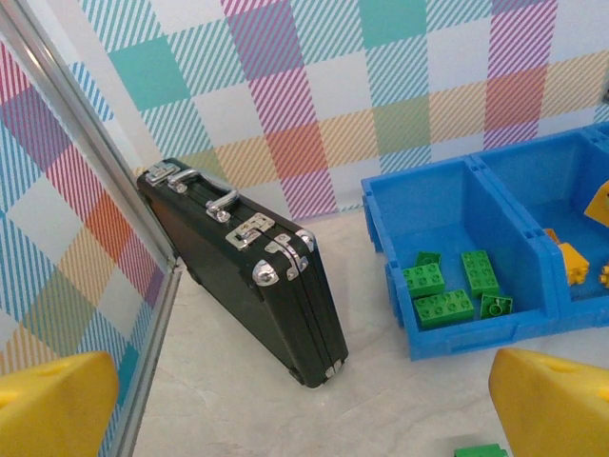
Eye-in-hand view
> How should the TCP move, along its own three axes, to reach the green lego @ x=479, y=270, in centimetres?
23.1 centimetres right / 18.5 centimetres down / 33.8 centimetres forward
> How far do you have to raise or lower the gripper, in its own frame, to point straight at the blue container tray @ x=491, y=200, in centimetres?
9.5 centimetres down
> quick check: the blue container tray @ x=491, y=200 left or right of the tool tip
right
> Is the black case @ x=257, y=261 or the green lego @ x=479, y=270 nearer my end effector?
the black case
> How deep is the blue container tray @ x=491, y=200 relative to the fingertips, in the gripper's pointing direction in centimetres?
35.7 centimetres
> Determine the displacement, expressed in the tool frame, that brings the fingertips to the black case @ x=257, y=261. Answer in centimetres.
3.5 centimetres left / 8.5 centimetres down / 19.7 centimetres forward
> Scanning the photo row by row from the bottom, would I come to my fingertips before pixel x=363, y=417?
no
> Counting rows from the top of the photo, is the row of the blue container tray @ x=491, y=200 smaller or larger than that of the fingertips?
smaller
